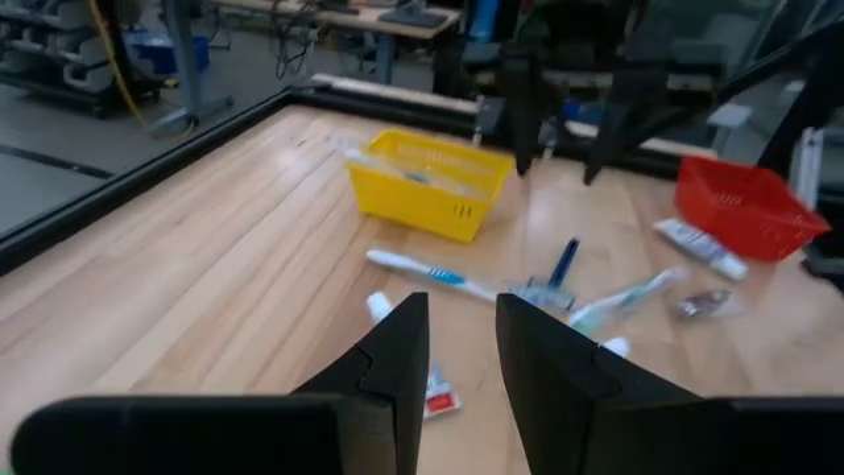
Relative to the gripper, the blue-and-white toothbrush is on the left.
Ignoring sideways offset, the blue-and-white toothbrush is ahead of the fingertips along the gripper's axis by 10.0 inches.
